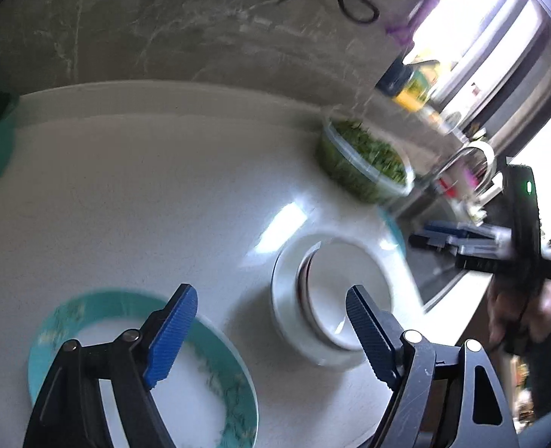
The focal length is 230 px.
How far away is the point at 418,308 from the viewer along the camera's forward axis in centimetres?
39.6

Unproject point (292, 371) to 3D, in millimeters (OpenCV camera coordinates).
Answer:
(21, 179, 245)

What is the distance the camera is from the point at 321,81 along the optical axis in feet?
1.450

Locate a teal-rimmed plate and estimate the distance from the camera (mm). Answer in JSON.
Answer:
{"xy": [225, 396], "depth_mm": 190}

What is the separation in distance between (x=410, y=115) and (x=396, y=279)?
0.553 meters

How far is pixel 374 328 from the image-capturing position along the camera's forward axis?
0.275 ft

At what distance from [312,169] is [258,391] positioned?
1.292ft

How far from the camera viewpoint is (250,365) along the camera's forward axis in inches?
9.06

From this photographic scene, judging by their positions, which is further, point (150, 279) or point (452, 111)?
point (452, 111)

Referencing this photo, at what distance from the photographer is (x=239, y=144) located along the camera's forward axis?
1.309 ft

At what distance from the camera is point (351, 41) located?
0.357 meters

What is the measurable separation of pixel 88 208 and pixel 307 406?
1.222ft

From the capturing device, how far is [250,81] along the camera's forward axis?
0.403 meters

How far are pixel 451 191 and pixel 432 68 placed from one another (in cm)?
80.7

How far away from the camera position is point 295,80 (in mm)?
425

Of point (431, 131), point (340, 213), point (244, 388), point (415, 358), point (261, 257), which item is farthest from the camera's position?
point (431, 131)

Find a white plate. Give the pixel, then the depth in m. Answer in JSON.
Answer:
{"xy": [284, 306], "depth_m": 0.210}

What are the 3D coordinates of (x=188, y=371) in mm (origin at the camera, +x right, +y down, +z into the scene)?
(-91, 153, 195)
